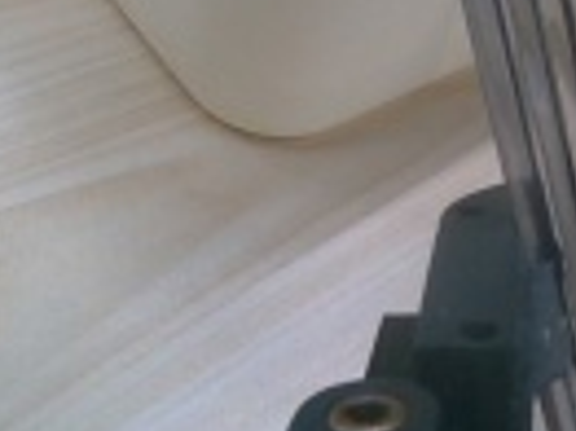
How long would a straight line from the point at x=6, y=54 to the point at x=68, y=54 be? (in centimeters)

Between the point at x=6, y=54 and the point at x=68, y=54, the distance is 1.4 centimeters.

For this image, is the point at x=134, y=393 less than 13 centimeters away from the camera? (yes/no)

No

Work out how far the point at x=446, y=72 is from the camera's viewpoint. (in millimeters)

The distance from the camera to the point at x=446, y=72 is 259 millimeters.

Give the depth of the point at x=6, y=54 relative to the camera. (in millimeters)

From the lens, the point at x=6, y=54 is about 256 millimeters away.

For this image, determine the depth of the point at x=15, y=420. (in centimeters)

In camera coordinates, the point at x=15, y=420 has a depth of 20.3 centimeters.

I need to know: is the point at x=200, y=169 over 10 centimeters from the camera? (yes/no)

Yes

